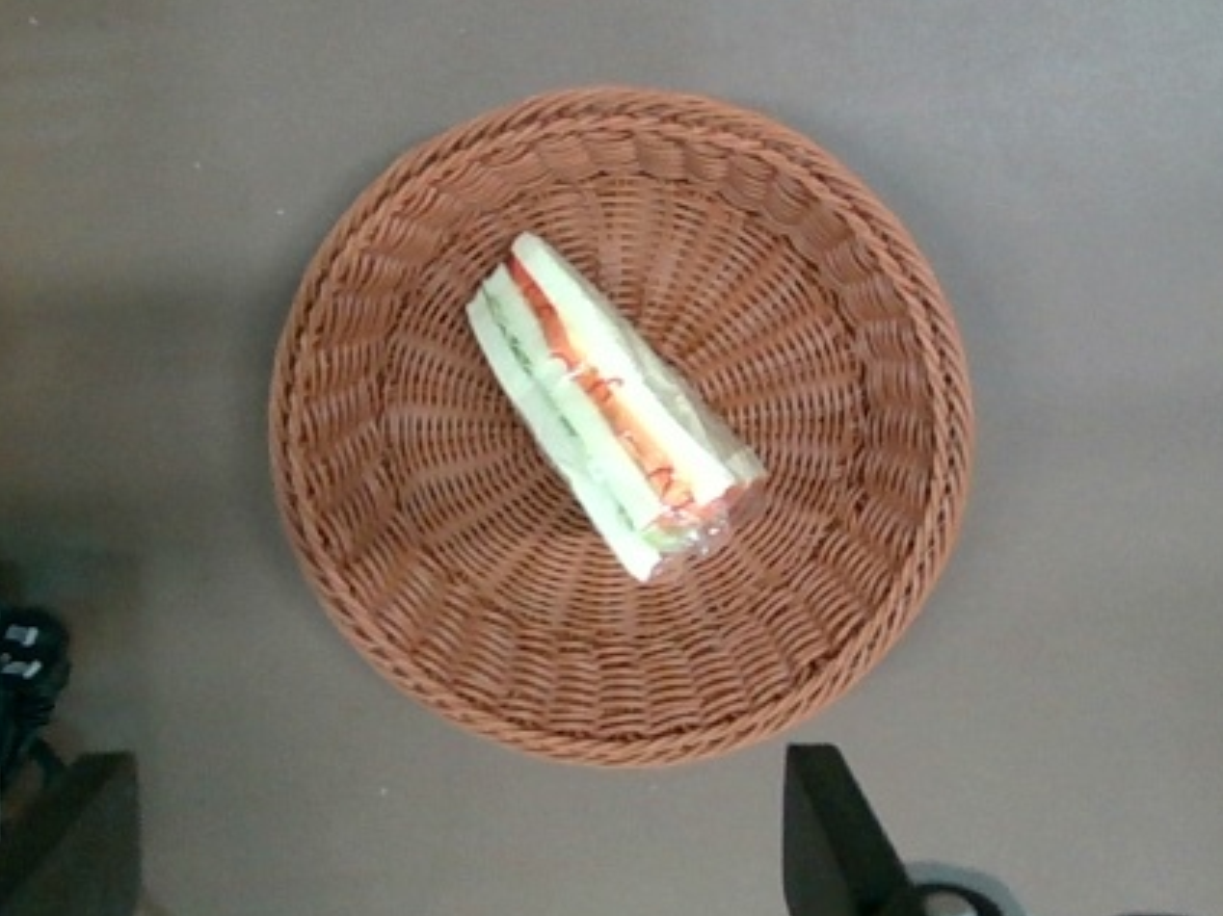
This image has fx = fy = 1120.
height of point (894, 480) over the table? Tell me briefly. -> It's 0.03 meters up.
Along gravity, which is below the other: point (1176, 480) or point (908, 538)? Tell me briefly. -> It's point (1176, 480).
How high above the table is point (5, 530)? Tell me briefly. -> Its height is 0.00 meters.
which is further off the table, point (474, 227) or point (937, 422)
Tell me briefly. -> Point (937, 422) is higher.
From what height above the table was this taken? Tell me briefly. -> The camera is at 0.51 meters.
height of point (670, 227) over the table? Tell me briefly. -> It's 0.02 meters up.
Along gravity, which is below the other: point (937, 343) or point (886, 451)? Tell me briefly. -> Point (886, 451) is lower.
